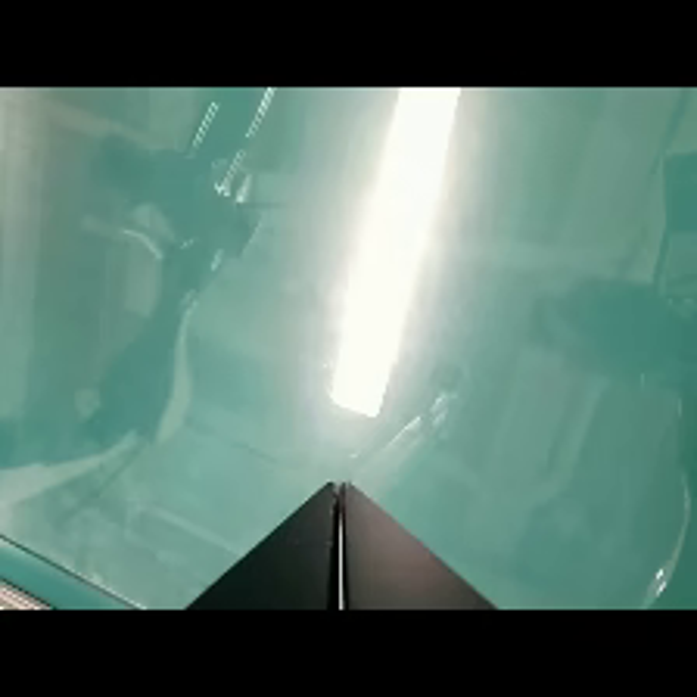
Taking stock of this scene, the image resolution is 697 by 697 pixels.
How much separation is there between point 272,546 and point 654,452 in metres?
0.209

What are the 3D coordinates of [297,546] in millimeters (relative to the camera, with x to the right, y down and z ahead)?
(-1, 34, 153)

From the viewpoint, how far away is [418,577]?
0.446 ft

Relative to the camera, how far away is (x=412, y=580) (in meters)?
0.135

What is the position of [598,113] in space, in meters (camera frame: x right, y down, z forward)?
(0.111, -0.103, 0.269)

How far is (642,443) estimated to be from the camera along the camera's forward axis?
29.7cm

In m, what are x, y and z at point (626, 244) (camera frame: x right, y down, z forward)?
(0.126, -0.056, 0.278)

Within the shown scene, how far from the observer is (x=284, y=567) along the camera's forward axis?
0.142 metres

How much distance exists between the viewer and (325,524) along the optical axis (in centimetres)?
16.5

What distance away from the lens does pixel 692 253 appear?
0.888 feet

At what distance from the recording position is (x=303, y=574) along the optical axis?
0.140 metres

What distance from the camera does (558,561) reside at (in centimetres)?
32.5

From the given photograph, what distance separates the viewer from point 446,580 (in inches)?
5.33
